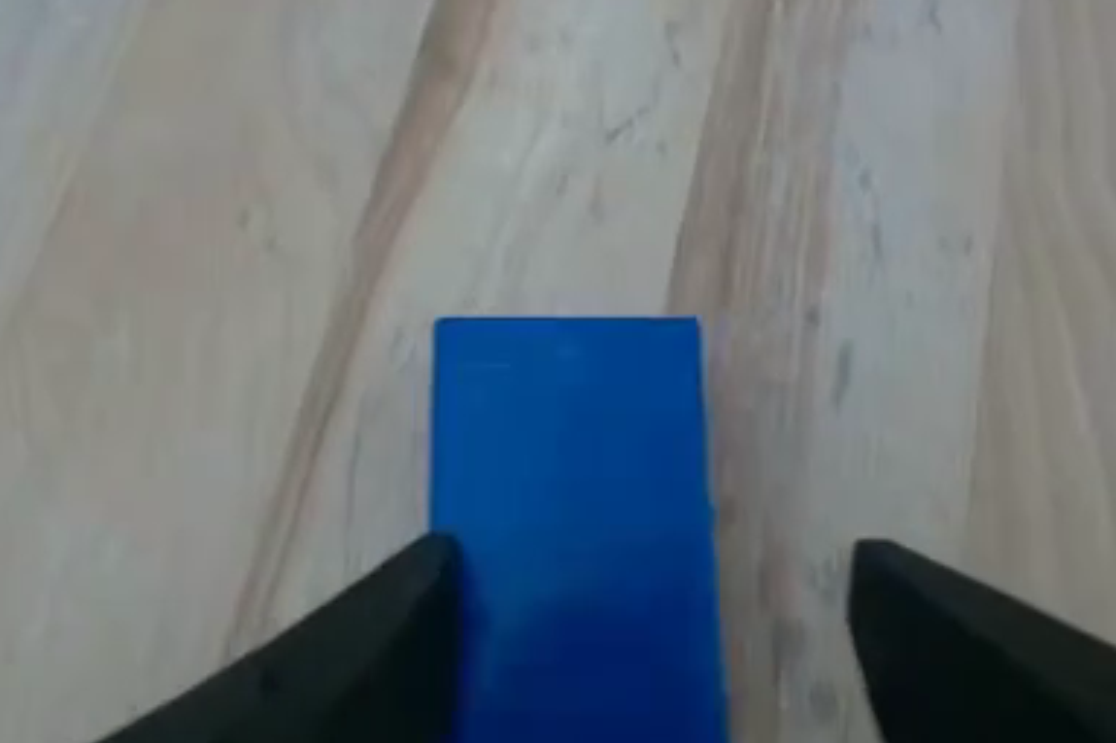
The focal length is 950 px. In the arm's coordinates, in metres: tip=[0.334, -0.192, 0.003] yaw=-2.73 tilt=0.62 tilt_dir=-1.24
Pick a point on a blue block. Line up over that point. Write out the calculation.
Blue block: pixel (578, 572)
Going straight down, the gripper lands at: (651, 570)
Error right in the image ≈ -0.009 m
Error up in the image ≈ -0.001 m
Image right, in the arm's axes = (cos(yaw), sin(yaw)) = (cos(-2.73), sin(-2.73)) = (-0.916, -0.400)
Image up, in the arm's axes = (-sin(yaw), cos(yaw)) = (0.400, -0.916)
Move = error right * image right + error up * image up = -0.009 * (-0.916, -0.400) + (-0.001) * (0.400, -0.916) = (0.008, 0.005) m
Target = tip + move = (0.334, -0.192) + (0.008, 0.005) = (0.342, -0.187) m
Distance to move = sqrt(0.008^2 + 0.005^2) = 0.009 m
Lined up already (within 0.02 m)? 0.009 < 0.02, so yes
